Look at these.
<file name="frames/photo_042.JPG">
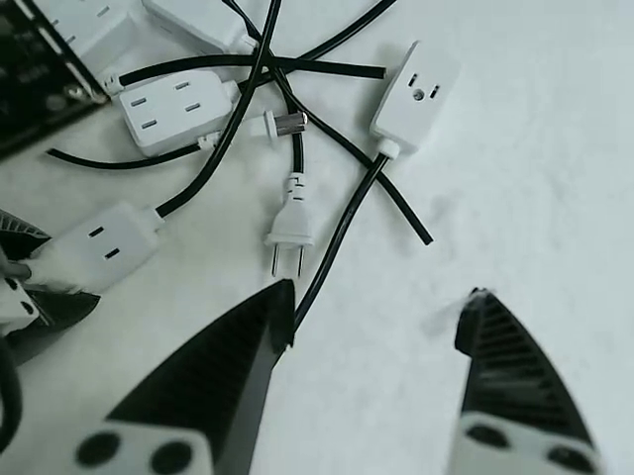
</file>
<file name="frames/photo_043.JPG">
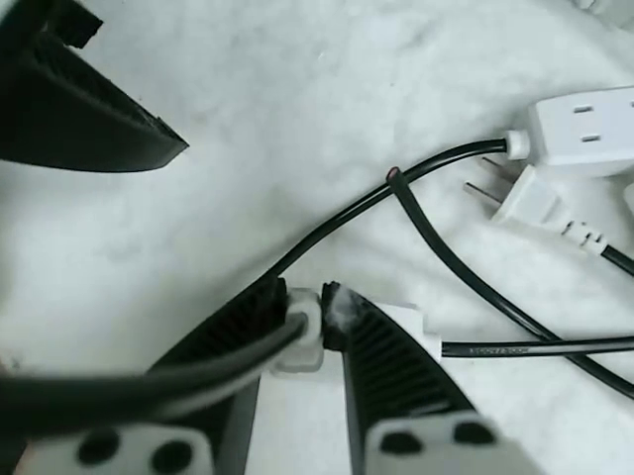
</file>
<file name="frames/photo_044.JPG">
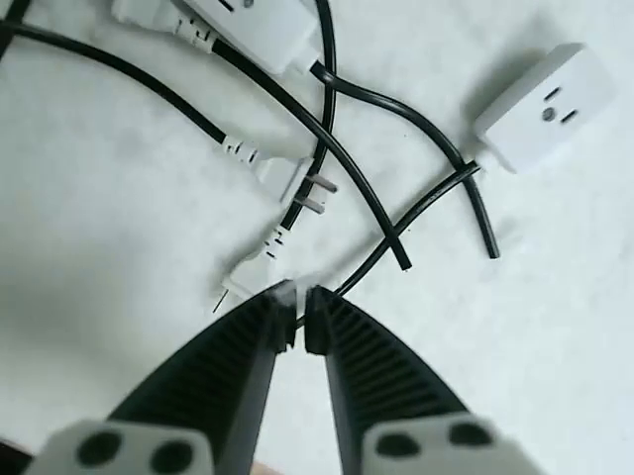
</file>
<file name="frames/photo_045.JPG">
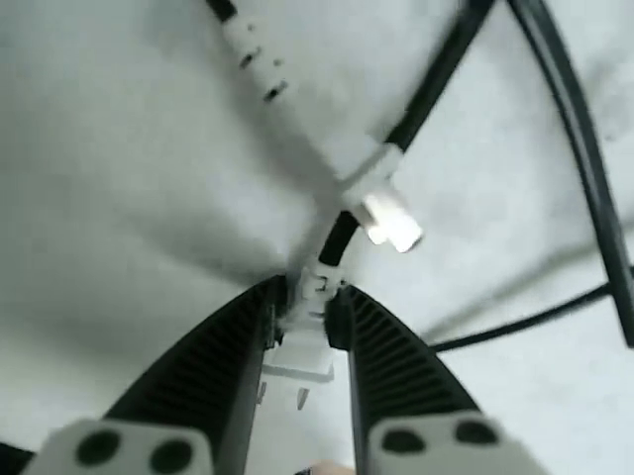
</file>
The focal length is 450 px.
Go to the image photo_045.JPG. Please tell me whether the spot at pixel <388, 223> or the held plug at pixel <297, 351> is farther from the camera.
the held plug at pixel <297, 351>
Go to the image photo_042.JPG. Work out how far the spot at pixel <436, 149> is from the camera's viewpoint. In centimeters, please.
23 centimetres
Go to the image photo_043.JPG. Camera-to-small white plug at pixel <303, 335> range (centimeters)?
12 centimetres
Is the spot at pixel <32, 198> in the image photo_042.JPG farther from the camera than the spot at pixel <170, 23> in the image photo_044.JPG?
yes
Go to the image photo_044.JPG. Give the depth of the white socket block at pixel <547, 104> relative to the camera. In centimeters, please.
17 centimetres
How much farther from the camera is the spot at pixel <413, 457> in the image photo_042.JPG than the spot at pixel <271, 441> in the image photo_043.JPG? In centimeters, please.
6 centimetres
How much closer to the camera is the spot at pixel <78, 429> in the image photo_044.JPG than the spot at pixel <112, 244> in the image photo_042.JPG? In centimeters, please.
13 centimetres
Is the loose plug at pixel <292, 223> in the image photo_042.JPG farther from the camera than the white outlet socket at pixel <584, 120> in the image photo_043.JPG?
yes
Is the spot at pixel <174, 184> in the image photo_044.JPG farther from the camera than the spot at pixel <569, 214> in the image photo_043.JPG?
yes
